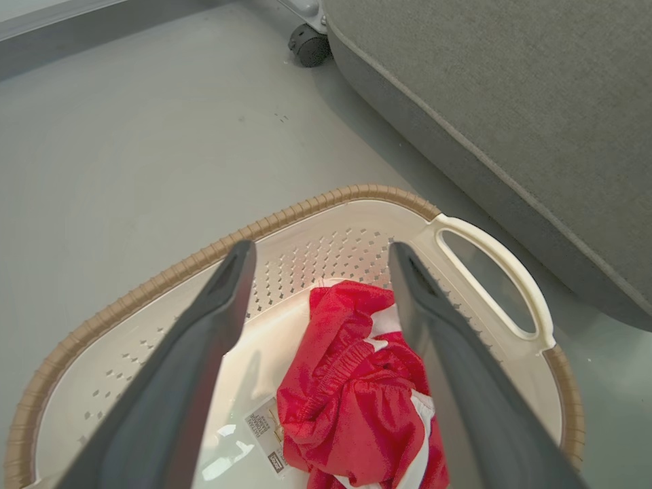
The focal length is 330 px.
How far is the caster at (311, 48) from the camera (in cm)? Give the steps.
Real size ≈ 6.4 cm
Edges: (300, 25), (319, 65)
Size in pixels = √((319 − 300)² + (65 − 25)²) = 44 px
Distance = focal length × real size / size in pixels = 330 × 6.4 / 44 = 48.0 cm
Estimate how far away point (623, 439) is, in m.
0.335
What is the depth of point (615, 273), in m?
0.285
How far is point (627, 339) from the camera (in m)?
0.385
